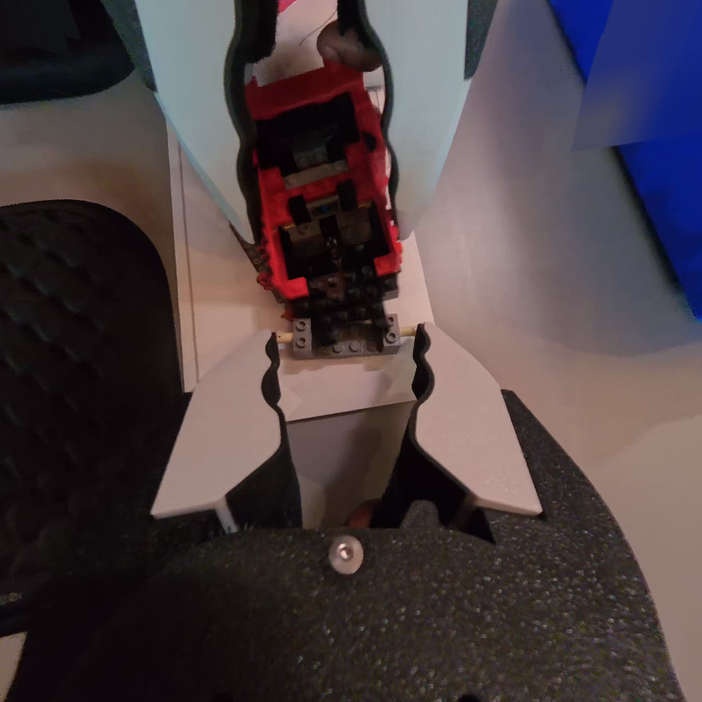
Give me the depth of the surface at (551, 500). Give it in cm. 6 centimetres
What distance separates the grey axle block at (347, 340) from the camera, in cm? 14 centimetres
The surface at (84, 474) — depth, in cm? 12 centimetres
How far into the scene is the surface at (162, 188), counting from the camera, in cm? 16 centimetres
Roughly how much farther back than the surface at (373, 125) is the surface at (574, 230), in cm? 3 centimetres
